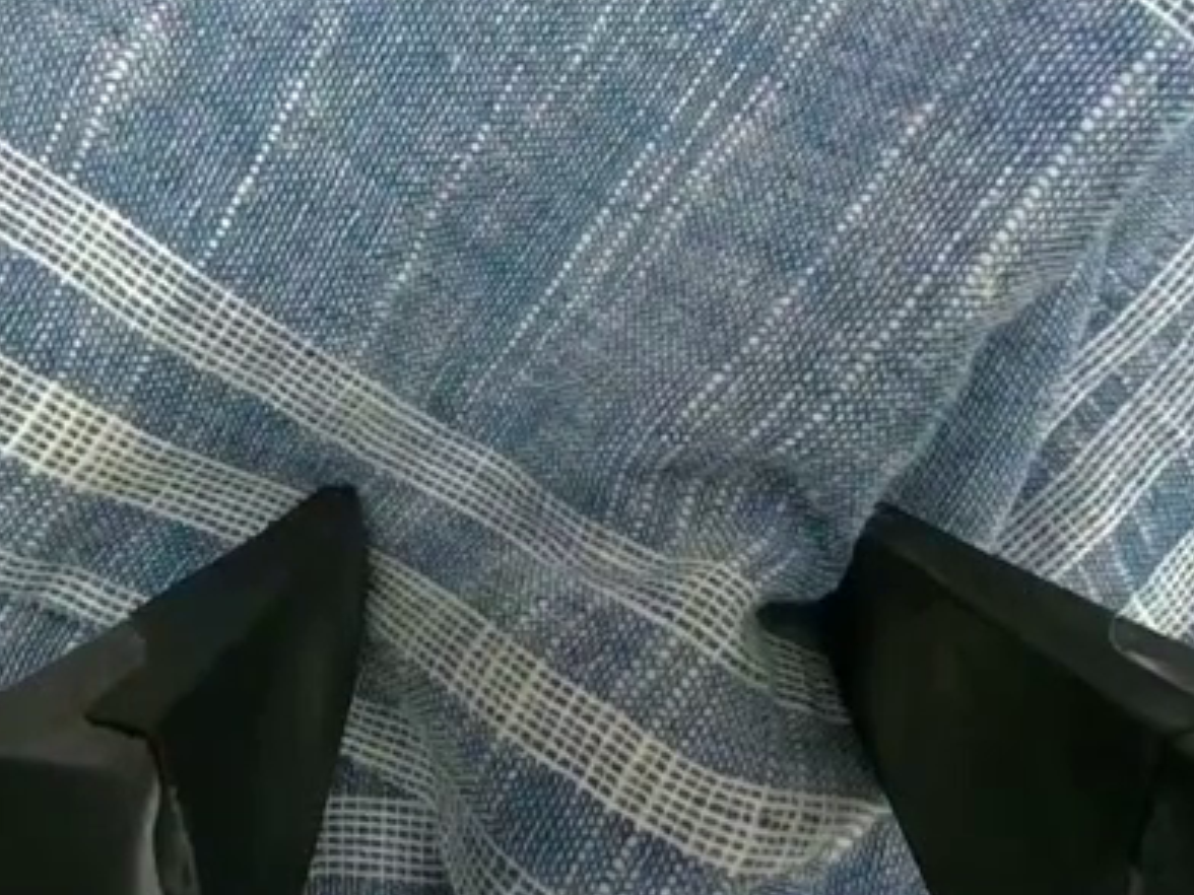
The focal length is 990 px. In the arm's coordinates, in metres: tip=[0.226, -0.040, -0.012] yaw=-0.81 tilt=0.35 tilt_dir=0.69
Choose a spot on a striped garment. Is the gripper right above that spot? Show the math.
Striped garment: pixel (519, 214)
Where the gripper would land: (587, 544)
Error right in the image ≈ -0.008 m
Error up in the image ≈ 0.034 m
Image right, in the arm's axes = (cos(yaw), sin(yaw)) = (cos(-0.81), sin(-0.81)) = (0.689, -0.724)
Image up, in the arm's axes = (-sin(yaw), cos(yaw)) = (0.724, 0.689)
Move = error right × image right + error up × image up = -0.008 × (0.689, -0.724) + 0.034 × (0.724, 0.689) = (0.019, 0.029) m
Target = tip + move = (0.226, -0.040) + (0.019, 0.029) = (0.245, -0.011) m
Length of the move = √(0.019² + 0.029²) = 0.035 m
Lined up (within 0.02 m)? 0.035 ≥ 0.02, so no
